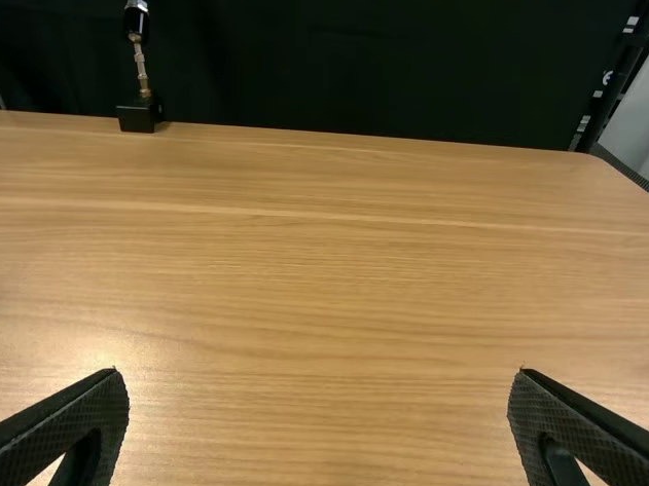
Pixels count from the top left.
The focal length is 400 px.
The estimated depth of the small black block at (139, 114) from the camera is 53.8 centimetres.
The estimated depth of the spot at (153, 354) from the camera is 26.3 centimetres.
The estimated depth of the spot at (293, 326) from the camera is 29.6 centimetres.
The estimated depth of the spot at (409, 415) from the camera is 24.6 centimetres.
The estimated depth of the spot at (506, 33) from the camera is 71.7 centimetres.
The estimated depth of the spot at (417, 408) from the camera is 25.1 centimetres.
